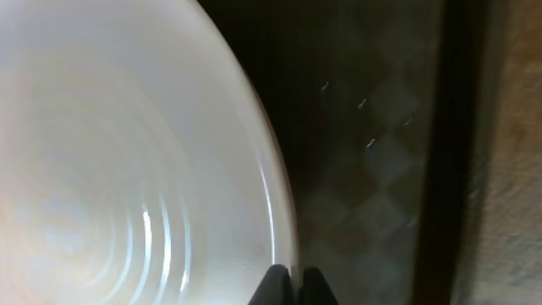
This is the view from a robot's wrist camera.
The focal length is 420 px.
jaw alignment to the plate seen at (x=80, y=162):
3 inches left and 0 inches up.
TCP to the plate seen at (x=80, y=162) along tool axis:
2 inches.
